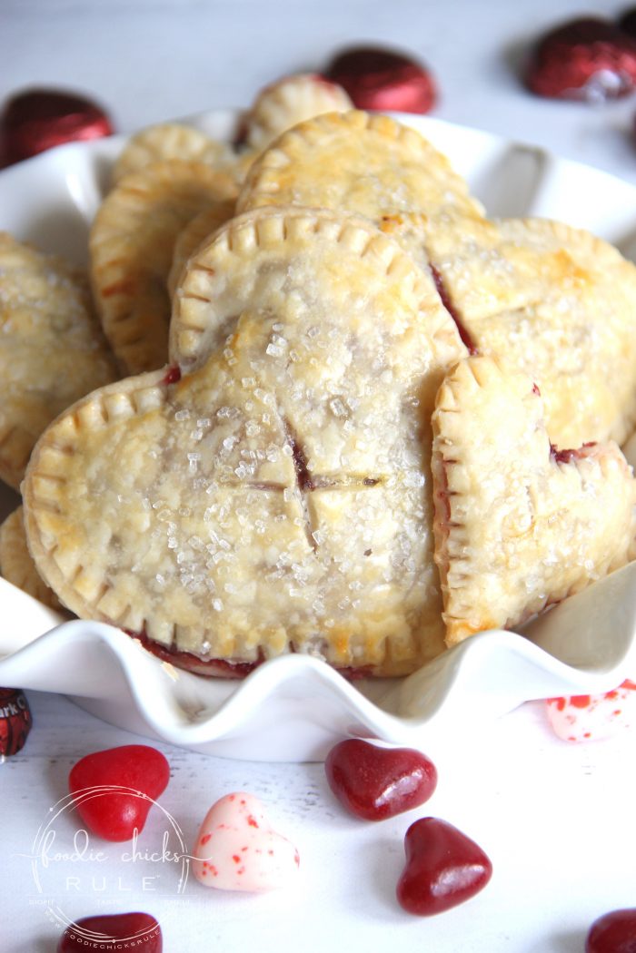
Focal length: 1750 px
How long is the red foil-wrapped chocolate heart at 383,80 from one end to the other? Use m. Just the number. 0.033
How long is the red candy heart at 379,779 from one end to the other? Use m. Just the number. 0.019
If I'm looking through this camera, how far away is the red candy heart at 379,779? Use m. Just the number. 0.306
